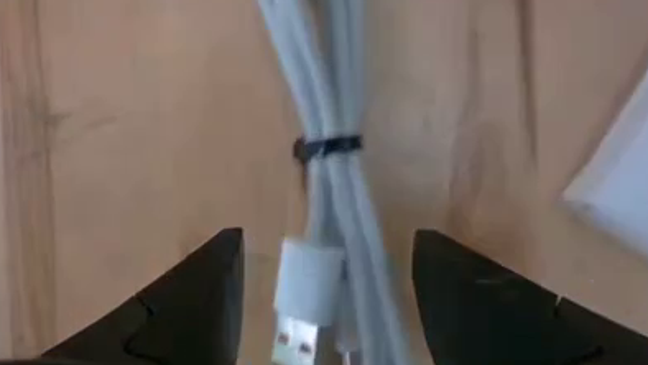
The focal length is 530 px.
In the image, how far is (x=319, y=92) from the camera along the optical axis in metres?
0.113

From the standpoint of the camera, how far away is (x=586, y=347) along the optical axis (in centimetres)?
6.4

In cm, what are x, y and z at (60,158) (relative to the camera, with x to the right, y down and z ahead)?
(-6.5, -0.6, 12.7)

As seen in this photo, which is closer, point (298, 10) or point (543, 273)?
point (298, 10)

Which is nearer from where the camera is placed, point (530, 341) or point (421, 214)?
point (530, 341)

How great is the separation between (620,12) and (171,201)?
0.117 metres

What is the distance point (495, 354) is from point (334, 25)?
0.075 metres

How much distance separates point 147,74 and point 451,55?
7.4 cm

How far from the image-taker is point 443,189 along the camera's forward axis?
13.2cm

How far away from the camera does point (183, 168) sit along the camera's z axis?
0.128m

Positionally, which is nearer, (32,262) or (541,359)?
(541,359)

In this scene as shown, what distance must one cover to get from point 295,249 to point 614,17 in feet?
0.308

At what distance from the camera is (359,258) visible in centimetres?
11.4

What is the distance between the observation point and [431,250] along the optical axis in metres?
0.099

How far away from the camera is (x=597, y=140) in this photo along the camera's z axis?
13.3 centimetres

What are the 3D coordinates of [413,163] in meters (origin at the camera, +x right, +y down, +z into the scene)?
(0.021, -0.005, 0.131)

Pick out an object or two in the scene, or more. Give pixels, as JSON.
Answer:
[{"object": "small white USB cable", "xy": [318, 171]}]

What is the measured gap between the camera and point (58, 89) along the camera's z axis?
12.5 cm
